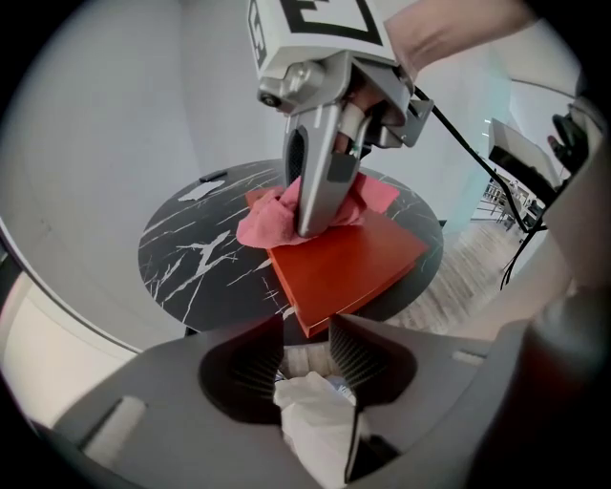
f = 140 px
At what distance from the camera does the point at (218, 221) appear? A rough figure will do. Answer: 24 cm
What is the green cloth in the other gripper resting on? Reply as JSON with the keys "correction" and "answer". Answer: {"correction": "The cloth is pink, not green.", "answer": "a flat red-orange object on the table"}
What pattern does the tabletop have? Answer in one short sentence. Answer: It has a black marble look with white veins.
What is the distance between the camera and the cloth at (267, 222)? A rough figure will do. Answer: 10 cm
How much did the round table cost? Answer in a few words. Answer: Can't tell from the photo.
